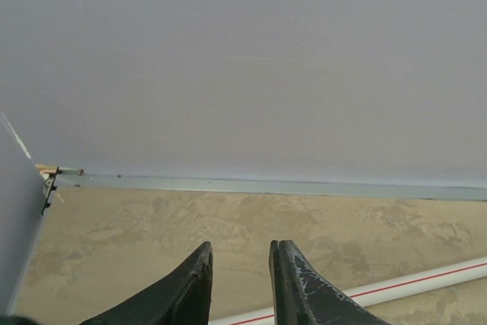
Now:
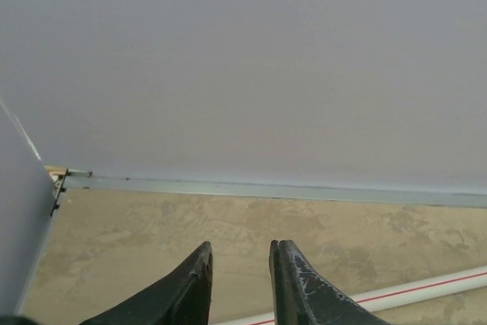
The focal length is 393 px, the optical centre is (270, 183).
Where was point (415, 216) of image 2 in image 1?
[408, 210]
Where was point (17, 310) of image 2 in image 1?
[9, 310]
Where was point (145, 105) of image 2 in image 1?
[134, 101]
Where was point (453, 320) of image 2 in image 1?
[446, 314]
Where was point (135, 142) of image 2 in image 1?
[125, 139]
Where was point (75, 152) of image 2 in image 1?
[65, 149]
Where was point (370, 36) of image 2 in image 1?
[359, 29]
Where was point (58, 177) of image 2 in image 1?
[49, 175]
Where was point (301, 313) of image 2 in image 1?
on the gripper
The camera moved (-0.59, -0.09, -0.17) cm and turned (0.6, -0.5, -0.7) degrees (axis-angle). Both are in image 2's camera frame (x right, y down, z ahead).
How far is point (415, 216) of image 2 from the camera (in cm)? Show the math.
Same point in image 1: (408, 210)
Lens distortion: small
With the camera's turn undone = (408, 210) rotated by (-0.6, 0.5, 0.7) degrees = (412, 216)
Parallax in x = 412 - 415 = -3 px, too small to triangulate
Depth: about 58.7 cm
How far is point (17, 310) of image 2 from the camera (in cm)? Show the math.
Same point in image 1: (9, 310)
Lens distortion: small
With the camera's turn undone = (9, 310) rotated by (-0.6, 0.5, 0.7) degrees = (11, 311)
Parallax in x = 11 - 17 = -6 px, too small to triangulate
Depth: about 47.4 cm
